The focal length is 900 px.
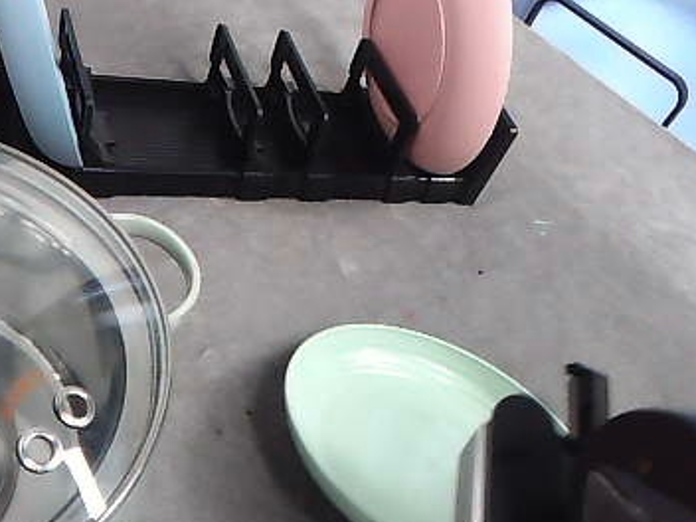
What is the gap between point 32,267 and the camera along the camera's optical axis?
16.89 inches

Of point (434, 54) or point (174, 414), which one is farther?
point (434, 54)

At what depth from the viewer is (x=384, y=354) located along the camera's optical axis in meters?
0.593

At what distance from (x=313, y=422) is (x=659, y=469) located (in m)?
0.284

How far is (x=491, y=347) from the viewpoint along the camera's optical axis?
0.654 meters

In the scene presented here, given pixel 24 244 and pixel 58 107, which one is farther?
pixel 58 107

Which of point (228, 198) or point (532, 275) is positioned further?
point (532, 275)

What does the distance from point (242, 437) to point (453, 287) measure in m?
0.232

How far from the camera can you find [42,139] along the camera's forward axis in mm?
535

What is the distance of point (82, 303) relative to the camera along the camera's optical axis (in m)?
0.413

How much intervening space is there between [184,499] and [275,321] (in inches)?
6.01

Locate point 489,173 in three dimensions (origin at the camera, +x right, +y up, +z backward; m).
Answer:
(0.113, 0.071, -0.741)

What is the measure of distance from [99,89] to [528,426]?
484mm

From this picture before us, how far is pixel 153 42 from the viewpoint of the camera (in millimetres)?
772

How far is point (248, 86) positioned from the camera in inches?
26.00

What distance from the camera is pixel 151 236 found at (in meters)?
0.443

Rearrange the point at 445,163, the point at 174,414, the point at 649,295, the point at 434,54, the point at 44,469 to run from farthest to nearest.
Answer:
the point at 649,295, the point at 445,163, the point at 434,54, the point at 174,414, the point at 44,469

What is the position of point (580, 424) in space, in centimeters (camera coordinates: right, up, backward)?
(8.4, -6.0, -33.6)

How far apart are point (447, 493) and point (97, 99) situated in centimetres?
38.8

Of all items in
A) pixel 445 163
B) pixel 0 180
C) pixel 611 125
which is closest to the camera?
pixel 0 180

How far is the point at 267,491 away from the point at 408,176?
1.006ft

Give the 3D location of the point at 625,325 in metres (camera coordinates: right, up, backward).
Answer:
(0.216, -0.051, -0.726)

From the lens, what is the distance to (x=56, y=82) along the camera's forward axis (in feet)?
1.673
